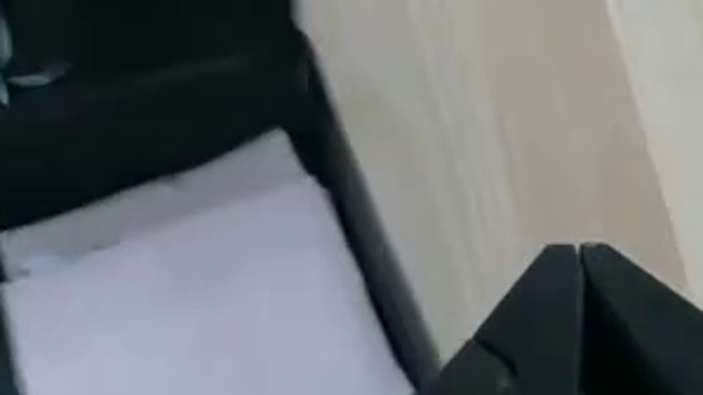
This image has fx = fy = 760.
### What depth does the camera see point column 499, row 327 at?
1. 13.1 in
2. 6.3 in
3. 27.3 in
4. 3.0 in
4.

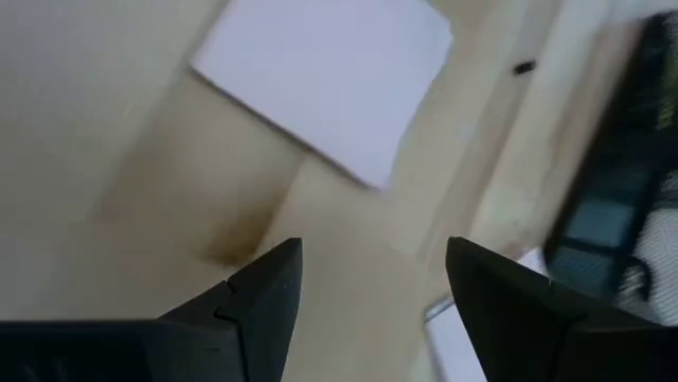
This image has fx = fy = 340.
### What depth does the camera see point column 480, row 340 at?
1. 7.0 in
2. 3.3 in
2.

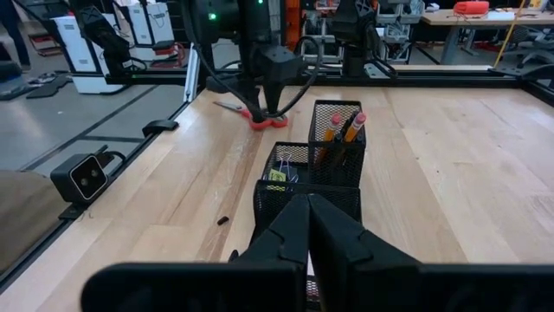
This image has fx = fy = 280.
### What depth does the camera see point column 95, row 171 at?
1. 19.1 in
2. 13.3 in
2.

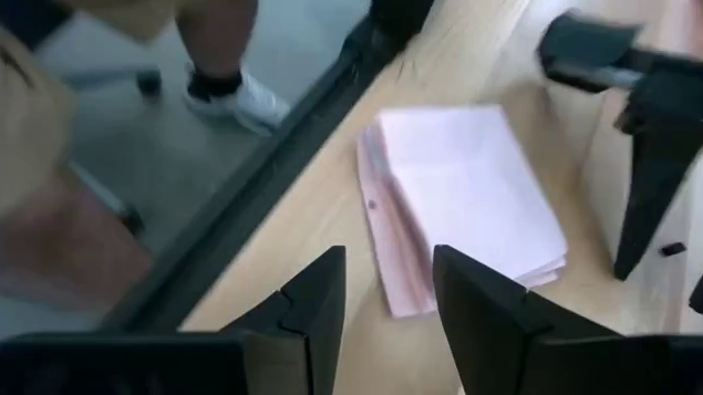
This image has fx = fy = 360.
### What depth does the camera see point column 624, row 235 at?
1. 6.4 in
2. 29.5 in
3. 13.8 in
1.

